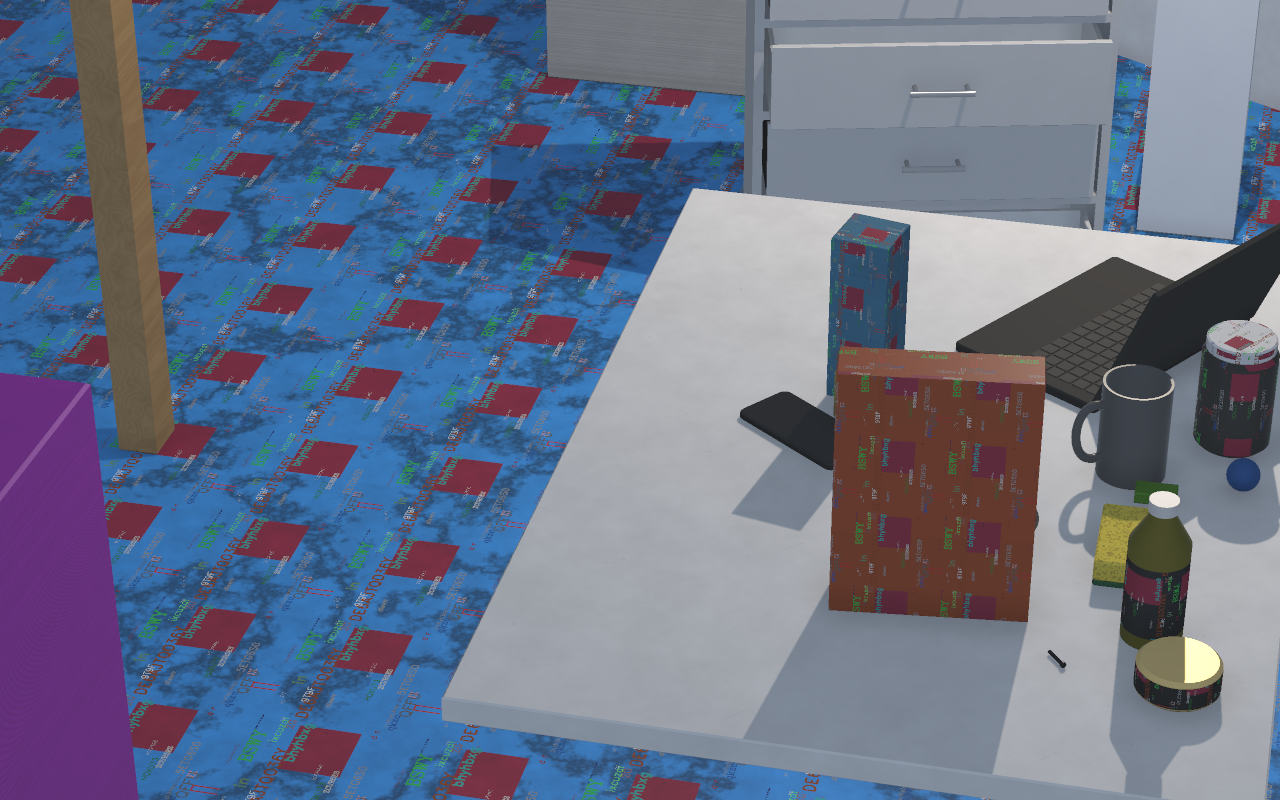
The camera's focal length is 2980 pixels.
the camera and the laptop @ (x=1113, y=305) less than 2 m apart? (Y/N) N.
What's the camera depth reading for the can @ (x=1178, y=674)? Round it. Approximately 2.9 m.
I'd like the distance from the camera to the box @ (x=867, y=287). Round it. Approximately 3.3 m.
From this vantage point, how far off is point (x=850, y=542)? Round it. Approximately 3.0 m.
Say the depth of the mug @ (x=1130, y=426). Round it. Approximately 3.2 m.
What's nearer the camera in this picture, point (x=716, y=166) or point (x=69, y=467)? Point (x=69, y=467).
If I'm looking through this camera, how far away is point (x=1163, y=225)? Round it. Approximately 5.3 m.
